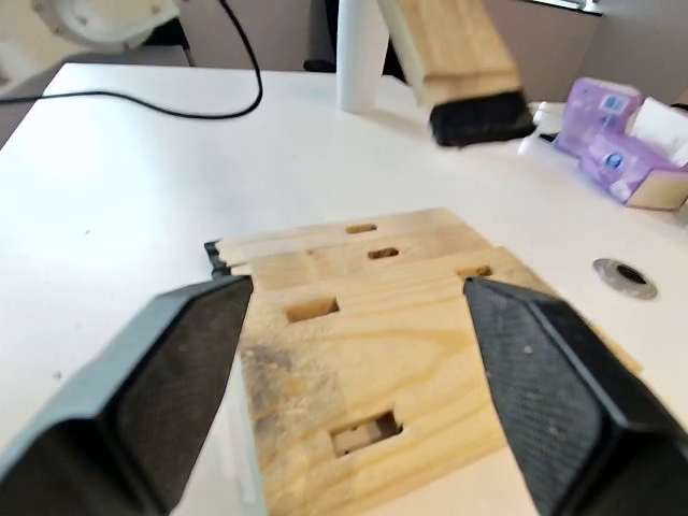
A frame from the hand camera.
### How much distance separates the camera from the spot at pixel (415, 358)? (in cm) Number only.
19.6

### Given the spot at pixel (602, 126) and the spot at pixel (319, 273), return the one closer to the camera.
spot at pixel (319, 273)

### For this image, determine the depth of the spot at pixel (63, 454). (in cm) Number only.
4.6

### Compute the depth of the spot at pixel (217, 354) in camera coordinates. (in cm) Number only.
7.9

